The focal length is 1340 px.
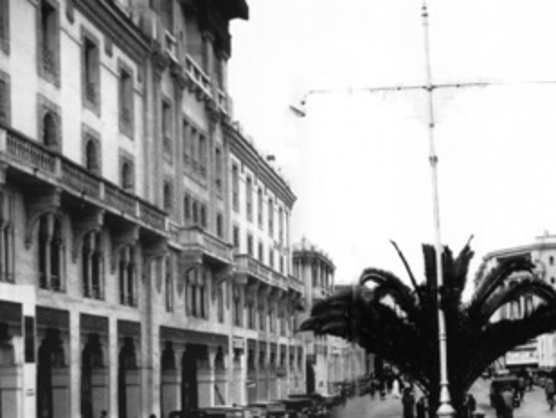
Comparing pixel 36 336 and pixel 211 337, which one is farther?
pixel 211 337

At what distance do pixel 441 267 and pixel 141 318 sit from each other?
18959mm

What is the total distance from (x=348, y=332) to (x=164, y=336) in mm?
16933

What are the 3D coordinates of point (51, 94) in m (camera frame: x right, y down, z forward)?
(-6.09, -3.08, 36.33)

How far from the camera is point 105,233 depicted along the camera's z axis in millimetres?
40159

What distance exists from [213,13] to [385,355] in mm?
19561

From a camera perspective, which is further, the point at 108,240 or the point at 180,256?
the point at 180,256

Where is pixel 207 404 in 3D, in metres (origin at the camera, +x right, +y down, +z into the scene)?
(-2.73, 7.62, 52.54)

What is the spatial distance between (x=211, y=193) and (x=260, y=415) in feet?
33.6

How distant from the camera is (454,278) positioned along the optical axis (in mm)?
30623

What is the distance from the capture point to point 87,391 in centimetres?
3992

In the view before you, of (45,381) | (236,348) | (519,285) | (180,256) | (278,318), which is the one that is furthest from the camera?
(278,318)

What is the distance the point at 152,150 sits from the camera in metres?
45.1

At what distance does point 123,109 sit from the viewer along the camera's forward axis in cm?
4300

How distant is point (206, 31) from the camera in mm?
47858

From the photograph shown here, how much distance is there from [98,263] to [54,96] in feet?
18.6

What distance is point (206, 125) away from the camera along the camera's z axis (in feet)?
164

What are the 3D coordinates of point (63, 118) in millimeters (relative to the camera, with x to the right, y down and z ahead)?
(-5934, -2525, 37457)

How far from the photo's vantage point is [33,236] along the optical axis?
110 ft

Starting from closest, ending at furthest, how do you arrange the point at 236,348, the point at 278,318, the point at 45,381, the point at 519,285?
the point at 519,285
the point at 45,381
the point at 236,348
the point at 278,318

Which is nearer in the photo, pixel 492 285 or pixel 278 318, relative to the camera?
pixel 492 285

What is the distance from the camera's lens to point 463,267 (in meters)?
31.0

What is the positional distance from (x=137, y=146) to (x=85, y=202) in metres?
7.82
